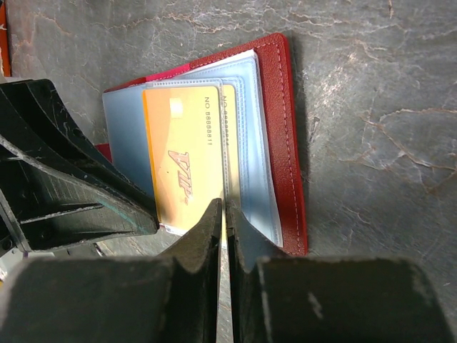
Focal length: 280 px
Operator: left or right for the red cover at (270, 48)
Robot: Right.
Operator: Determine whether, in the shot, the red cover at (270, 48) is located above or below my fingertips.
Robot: Above.
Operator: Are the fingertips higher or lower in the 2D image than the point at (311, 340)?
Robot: Higher.
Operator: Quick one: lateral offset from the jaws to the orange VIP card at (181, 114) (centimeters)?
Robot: Left: 2 cm.
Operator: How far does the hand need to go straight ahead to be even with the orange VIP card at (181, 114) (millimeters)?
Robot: 40 mm.
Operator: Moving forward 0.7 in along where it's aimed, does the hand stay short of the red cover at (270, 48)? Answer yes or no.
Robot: Yes.
